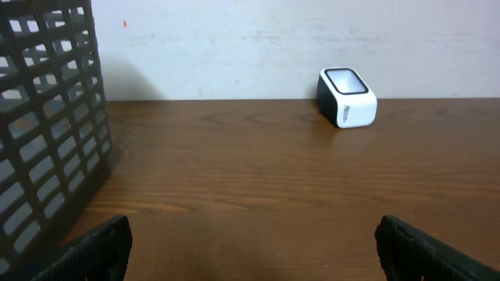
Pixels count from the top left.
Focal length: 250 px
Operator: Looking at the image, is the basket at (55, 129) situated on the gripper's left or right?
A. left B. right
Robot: A
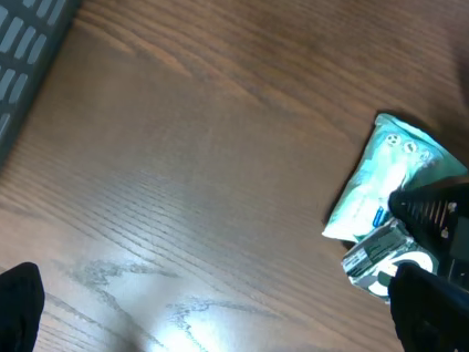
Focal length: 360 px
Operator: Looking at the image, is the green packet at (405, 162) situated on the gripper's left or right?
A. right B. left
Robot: A
